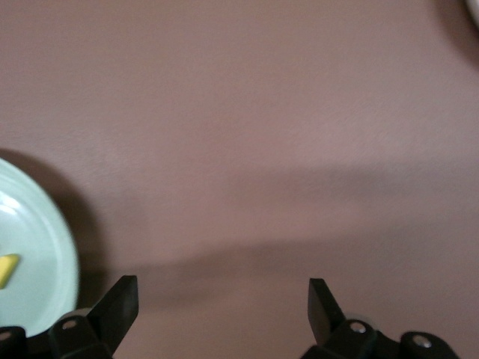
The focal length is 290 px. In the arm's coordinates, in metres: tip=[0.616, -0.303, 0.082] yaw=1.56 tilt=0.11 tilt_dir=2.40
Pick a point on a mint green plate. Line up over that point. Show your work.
Mint green plate: pixel (40, 292)
Where the gripper would land: (222, 254)
Gap right in the image ≈ -0.147 m
Gap up in the image ≈ -0.024 m
Image right, in the arm's axes = (cos(yaw), sin(yaw)) = (cos(1.56), sin(1.56)) = (0.011, 1.000)
Image up, in the arm's axes = (-sin(yaw), cos(yaw)) = (-1.000, 0.011)
Move = gap right · image right + gap up · image up = -0.147 · (0.011, 1.000) + (-0.024) · (-1.000, 0.011) = (0.022, -0.147) m
New position = tip + move = (0.616, -0.303) + (0.022, -0.147) = (0.638, -0.450) m
Distance to move = √(0.022² + (-0.147)²) = 0.149 m
Lined up before moving (within 0.02 m)? 0.149 ≥ 0.02, so no
